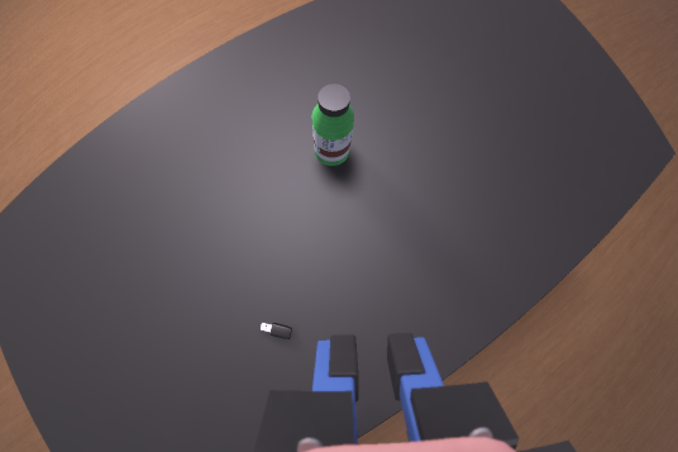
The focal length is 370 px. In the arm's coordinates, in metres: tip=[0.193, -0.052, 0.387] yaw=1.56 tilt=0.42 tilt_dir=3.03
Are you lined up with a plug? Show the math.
Plug: at (277, 329)
Going straight down, the gripper lands at: (341, 317)
Gap right in the image ≈ -0.072 m
Gap up in the image ≈ -0.014 m
Image right, in the arm's axes = (cos(yaw), sin(yaw)) = (cos(1.56), sin(1.56)) = (0.011, 1.000)
Image up, in the arm's axes = (-sin(yaw), cos(yaw)) = (-1.000, 0.011)
Move = gap right × image right + gap up × image up = -0.072 × (0.011, 1.000) + (-0.014) × (-1.000, 0.011) = (0.013, -0.072) m
Target = tip + move = (0.193, -0.052) + (0.013, -0.072) = (0.206, -0.124) m
Length of the move = √(0.013² + (-0.072)²) = 0.073 m
Lined up (within 0.02 m)? 0.073 ≥ 0.02, so no
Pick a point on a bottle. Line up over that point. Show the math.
Bottle: at (333, 124)
Going straight down, the gripper lands at: (341, 317)
Gap right in the image ≈ -0.010 m
Gap up in the image ≈ 0.186 m
Image right, in the arm's axes = (cos(yaw), sin(yaw)) = (cos(1.56), sin(1.56)) = (0.011, 1.000)
Image up, in the arm's axes = (-sin(yaw), cos(yaw)) = (-1.000, 0.011)
Move = gap right × image right + gap up × image up = -0.010 × (0.011, 1.000) + 0.186 × (-1.000, 0.011) = (-0.186, -0.008) m
Target = tip + move = (0.193, -0.052) + (-0.186, -0.008) = (0.007, -0.060) m
Length of the move = √((-0.186)² + (-0.008)²) = 0.186 m
Lined up already (within 0.02 m)? 0.186 ≥ 0.02, so no
